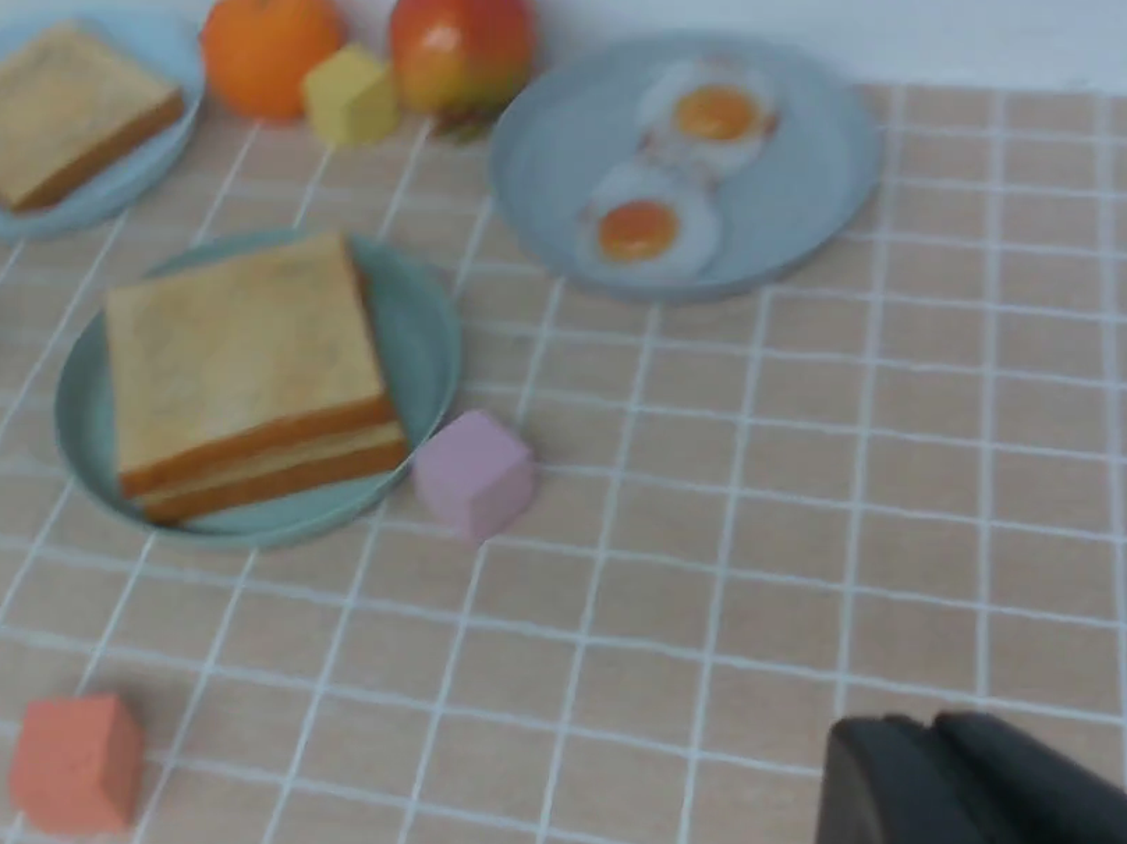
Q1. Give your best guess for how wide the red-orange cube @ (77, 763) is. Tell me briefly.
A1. Roughly 0.049 m.

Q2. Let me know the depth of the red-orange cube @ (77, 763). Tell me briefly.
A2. I'd say 0.456 m.

